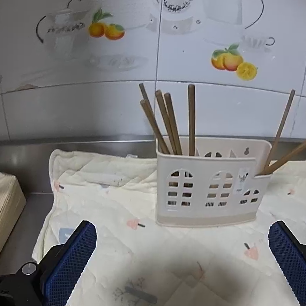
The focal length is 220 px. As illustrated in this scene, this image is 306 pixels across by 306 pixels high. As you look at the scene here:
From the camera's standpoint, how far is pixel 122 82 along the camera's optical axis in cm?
37.6

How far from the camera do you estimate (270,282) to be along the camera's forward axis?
9.41 inches

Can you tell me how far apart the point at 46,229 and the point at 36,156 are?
158 mm

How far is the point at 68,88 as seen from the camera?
372 mm

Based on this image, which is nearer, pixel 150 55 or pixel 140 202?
pixel 150 55

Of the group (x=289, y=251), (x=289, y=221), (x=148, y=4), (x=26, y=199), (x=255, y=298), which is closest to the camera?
(x=289, y=251)

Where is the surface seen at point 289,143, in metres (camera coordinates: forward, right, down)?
(0.426, 0.314, -0.025)

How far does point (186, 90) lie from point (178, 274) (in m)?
0.316

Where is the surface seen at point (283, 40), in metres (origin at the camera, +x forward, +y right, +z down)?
(0.337, 0.258, -0.238)

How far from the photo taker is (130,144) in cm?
40.1

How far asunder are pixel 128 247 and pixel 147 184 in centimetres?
13.6

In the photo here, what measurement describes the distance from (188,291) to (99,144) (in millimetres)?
292

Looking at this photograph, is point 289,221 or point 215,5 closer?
point 215,5

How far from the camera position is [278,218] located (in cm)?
35.8

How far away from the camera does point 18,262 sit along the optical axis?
27.7 cm

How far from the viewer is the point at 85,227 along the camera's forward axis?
101 mm

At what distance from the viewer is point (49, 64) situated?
1.135ft
